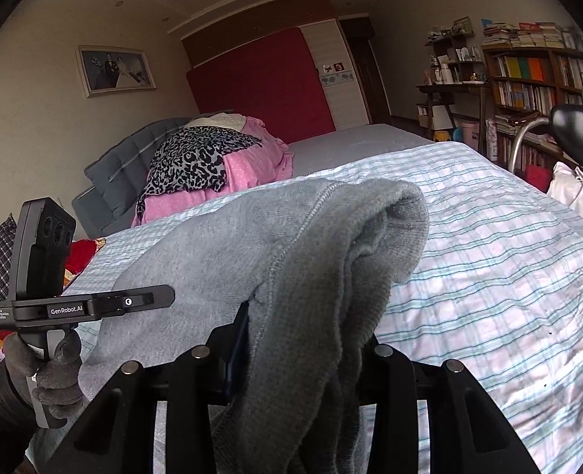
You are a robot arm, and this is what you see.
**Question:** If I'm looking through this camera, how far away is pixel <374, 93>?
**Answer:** About 168.6 inches

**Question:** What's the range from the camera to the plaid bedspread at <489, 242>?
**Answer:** About 9.0 inches

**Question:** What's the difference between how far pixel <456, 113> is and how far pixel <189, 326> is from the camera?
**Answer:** About 83.8 inches

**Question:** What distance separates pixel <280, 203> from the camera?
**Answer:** About 5.3 inches

